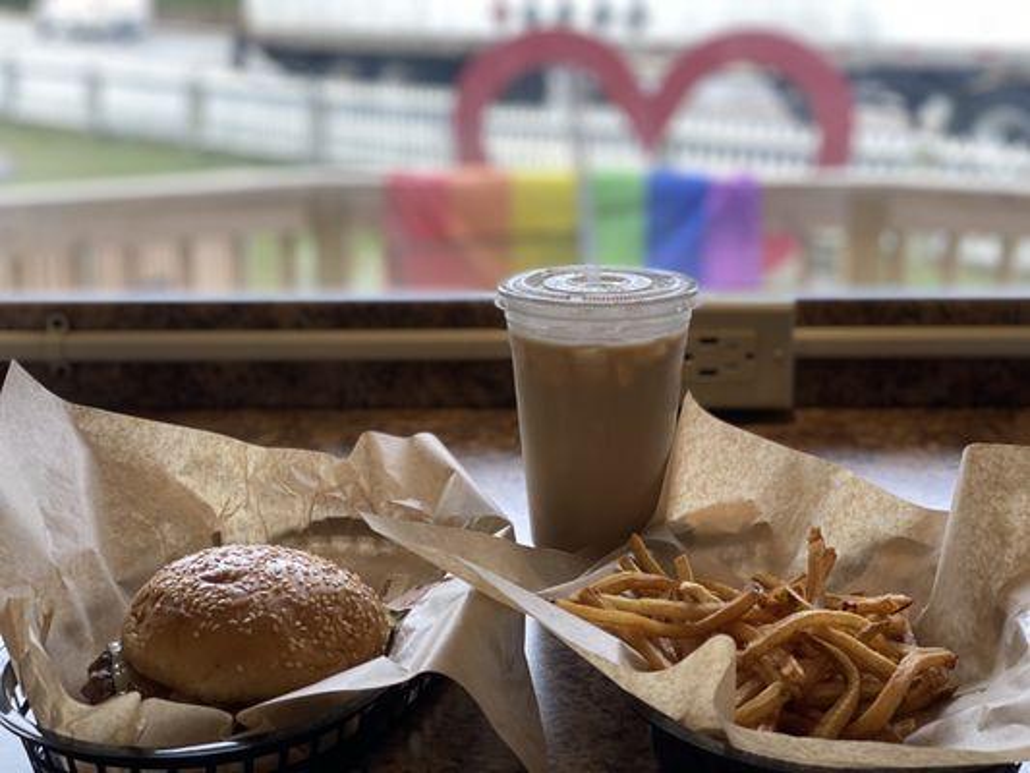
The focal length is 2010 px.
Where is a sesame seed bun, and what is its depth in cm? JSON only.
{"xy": [252, 623], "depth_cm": 84.6}
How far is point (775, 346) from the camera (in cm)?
127.6
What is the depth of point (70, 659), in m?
0.887
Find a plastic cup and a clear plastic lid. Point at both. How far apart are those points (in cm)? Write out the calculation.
Plastic cup: at (596, 395), depth ~ 97.5 cm
Clear plastic lid: at (598, 292), depth ~ 96.7 cm
Difference in the image plane ~ 4.9 cm
Depth difference = 97.5 - 96.7 = 0.8 cm
Total distance = sqrt(difference in the image plane**2 + depth difference**2) = sqrt(4.9**2 + 0.8**2) = 5.0 cm
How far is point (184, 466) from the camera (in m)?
1.004
